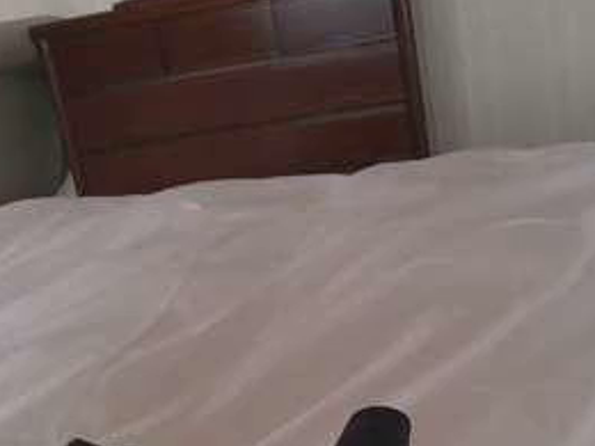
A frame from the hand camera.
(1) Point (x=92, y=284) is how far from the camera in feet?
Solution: 2.9 feet
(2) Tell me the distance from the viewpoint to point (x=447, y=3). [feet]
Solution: 10.0 feet
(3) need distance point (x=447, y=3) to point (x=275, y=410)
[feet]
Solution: 8.8 feet
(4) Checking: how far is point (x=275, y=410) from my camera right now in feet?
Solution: 1.9 feet
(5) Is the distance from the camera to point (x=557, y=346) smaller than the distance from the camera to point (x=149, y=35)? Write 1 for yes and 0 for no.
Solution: 1
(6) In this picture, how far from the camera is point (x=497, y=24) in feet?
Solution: 10.0 feet
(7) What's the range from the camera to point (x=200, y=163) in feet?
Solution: 9.3 feet
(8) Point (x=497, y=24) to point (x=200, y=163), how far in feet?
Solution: 3.6 feet
